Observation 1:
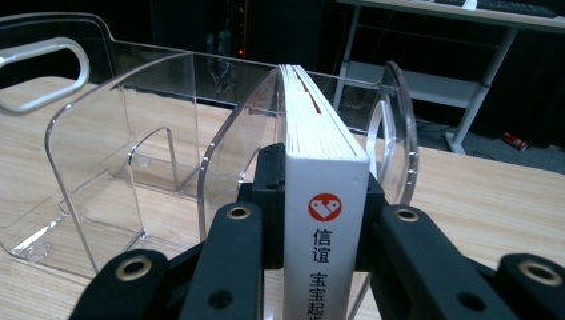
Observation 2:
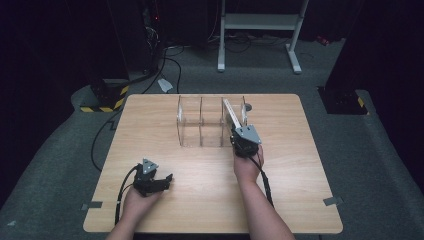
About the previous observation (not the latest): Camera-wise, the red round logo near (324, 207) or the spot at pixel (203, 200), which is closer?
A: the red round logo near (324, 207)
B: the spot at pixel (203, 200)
A
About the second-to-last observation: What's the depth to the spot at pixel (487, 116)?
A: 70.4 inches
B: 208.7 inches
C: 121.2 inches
A
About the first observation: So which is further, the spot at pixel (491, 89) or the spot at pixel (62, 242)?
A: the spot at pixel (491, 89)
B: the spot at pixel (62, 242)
A
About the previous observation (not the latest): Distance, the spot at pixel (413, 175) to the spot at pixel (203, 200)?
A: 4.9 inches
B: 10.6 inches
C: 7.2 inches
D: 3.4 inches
D
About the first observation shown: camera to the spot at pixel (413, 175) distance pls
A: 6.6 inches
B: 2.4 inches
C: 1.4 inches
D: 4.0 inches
D
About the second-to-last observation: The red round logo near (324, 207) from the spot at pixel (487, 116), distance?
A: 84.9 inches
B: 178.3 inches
A
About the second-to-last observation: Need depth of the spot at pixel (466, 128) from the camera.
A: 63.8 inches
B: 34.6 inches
A
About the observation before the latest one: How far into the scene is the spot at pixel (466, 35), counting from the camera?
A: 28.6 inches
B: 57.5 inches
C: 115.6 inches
B
